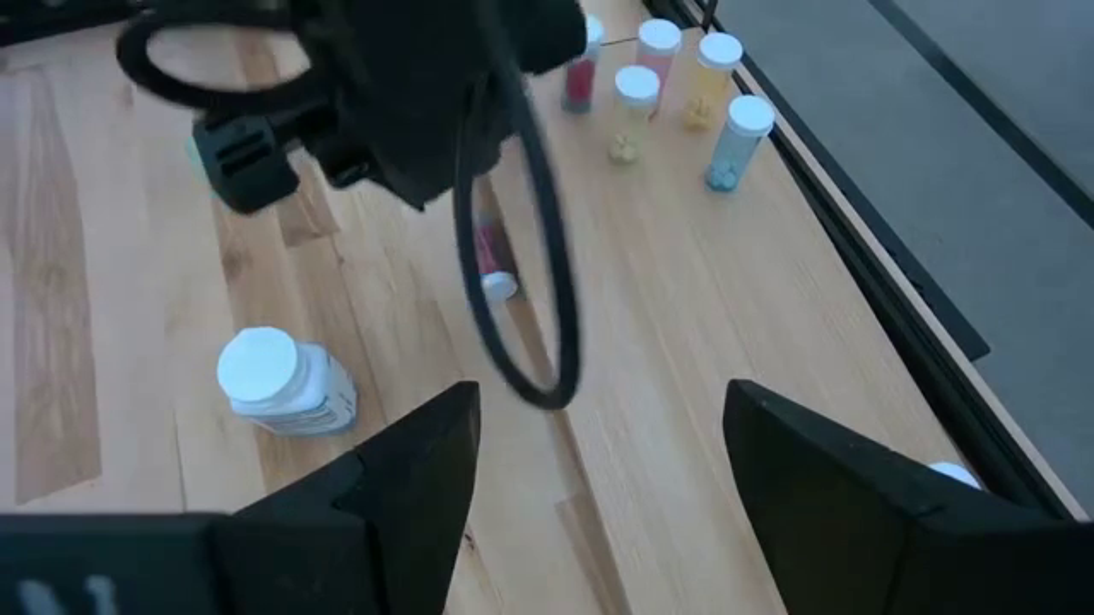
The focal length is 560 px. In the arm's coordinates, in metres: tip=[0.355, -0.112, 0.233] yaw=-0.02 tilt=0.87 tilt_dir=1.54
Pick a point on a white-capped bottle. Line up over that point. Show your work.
White-capped bottle: at (286, 383)
Where the gripper would land: (571, 548)
Error right in the picture ~ -0.140 m
Error up in the picture ~ 0.064 m
Picture right, in the arm's axes = (cos(yaw), sin(yaw)) = (cos(-0.02), sin(-0.02)) = (1.000, -0.020)
Picture up, in the arm's axes = (-sin(yaw), cos(yaw)) = (0.020, 1.000)
Move = error right * picture right + error up * picture up = -0.140 * (1.000, -0.020) + 0.064 * (0.020, 1.000) = (-0.139, 0.067) m
Target = tip + move = (0.355, -0.112) + (-0.139, 0.067) = (0.216, -0.045) m
Distance to move = sqrt((-0.139)**2 + 0.067**2) = 0.154 m
Lined up before moving (within 0.02 m)? 0.154 >= 0.02, so no
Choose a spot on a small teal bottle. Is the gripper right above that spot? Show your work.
Small teal bottle: at (749, 120)
Where the gripper would land: (571, 548)
Error right in the picture ~ 0.100 m
Error up in the picture ~ 0.212 m
Picture right, in the arm's axes = (cos(yaw), sin(yaw)) = (cos(-0.02), sin(-0.02)) = (1.000, -0.020)
Picture up, in the arm's axes = (-sin(yaw), cos(yaw)) = (0.020, 1.000)
Move = error right * picture right + error up * picture up = 0.100 * (1.000, -0.020) + 0.212 * (0.020, 1.000) = (0.104, 0.210) m
Target = tip + move = (0.355, -0.112) + (0.104, 0.210) = (0.459, 0.098) m
Distance to move = sqrt(0.104**2 + 0.210**2) = 0.234 m
Lined up (within 0.02 m)? 0.234 >= 0.02, so no
